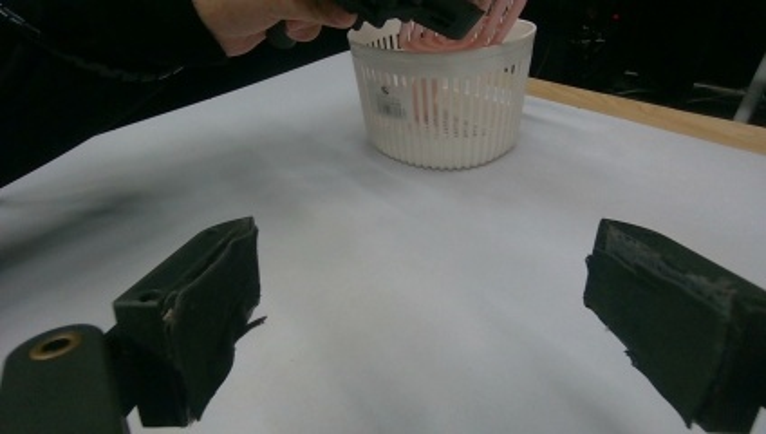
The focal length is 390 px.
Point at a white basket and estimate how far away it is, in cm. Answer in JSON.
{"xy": [443, 100], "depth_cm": 29.5}
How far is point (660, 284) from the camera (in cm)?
7.0
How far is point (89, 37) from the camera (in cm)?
24.1
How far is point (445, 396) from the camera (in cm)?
18.6
